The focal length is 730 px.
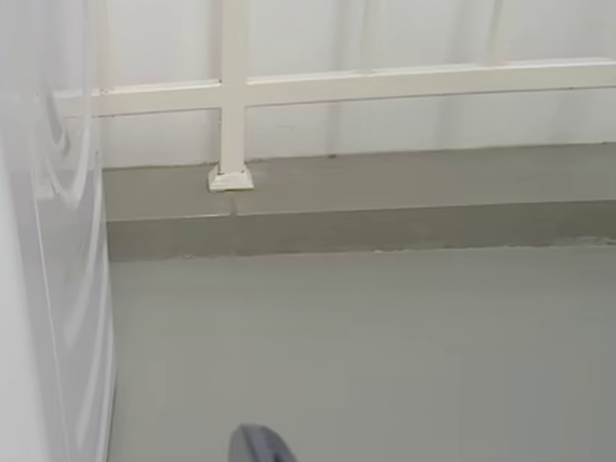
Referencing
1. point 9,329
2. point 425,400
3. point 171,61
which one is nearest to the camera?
point 9,329

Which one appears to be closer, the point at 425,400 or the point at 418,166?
the point at 425,400

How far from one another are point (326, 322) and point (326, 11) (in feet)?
1.558

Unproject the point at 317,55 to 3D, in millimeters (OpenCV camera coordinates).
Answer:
(7, -265, 1211)

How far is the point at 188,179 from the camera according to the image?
1.230 metres

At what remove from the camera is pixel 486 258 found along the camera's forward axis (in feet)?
3.992

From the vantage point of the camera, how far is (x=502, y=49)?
124.7 cm

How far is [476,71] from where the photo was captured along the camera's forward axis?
1.223 metres

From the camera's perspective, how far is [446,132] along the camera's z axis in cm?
139.5

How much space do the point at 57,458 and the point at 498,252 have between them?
924mm

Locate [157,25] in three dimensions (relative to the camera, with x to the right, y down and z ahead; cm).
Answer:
(-22.0, -30.7, 111.6)

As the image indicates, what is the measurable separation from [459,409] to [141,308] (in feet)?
1.379

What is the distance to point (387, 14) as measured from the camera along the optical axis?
120.8 cm

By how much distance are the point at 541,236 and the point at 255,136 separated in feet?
1.533

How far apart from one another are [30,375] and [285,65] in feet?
2.977

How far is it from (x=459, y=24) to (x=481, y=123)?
0.712ft

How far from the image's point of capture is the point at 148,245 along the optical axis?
1136 millimetres

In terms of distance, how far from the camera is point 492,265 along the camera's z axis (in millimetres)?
1190

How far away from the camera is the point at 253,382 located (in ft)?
2.842

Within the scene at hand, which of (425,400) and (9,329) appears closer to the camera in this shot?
(9,329)

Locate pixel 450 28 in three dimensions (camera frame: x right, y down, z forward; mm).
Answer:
(194, -293, 1235)

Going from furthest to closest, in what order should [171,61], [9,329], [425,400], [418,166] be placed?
[418,166]
[171,61]
[425,400]
[9,329]
